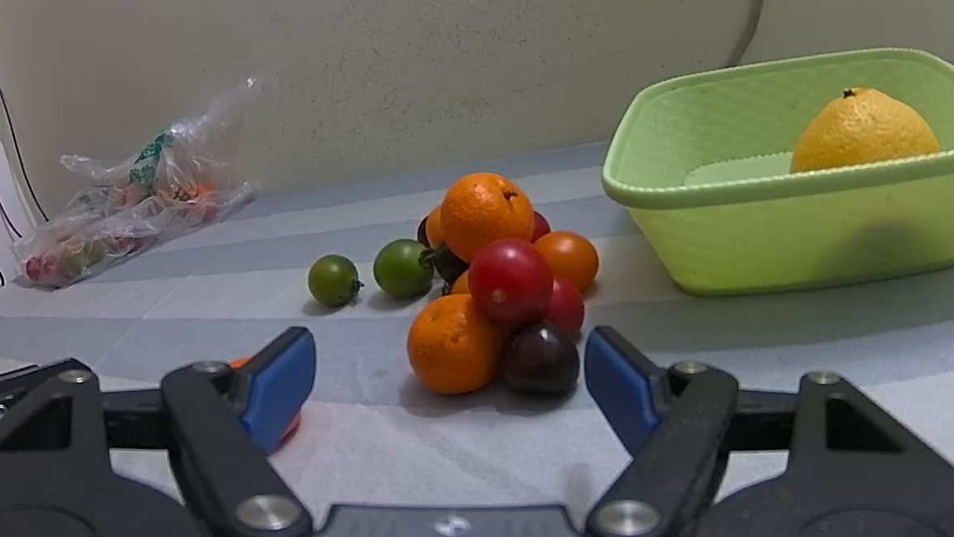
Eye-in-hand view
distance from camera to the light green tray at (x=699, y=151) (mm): 332
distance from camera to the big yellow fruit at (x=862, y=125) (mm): 180
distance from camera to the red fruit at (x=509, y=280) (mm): 202
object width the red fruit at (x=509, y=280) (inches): 1.1
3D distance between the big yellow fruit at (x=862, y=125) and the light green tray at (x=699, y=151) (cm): 15.2
